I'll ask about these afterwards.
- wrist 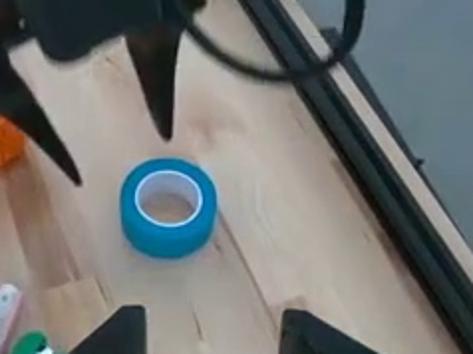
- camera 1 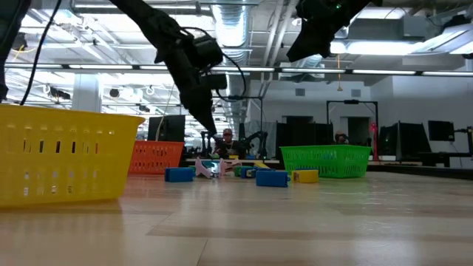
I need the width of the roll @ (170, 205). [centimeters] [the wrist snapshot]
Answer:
6.0cm.
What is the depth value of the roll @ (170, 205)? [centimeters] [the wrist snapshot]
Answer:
42.3cm.
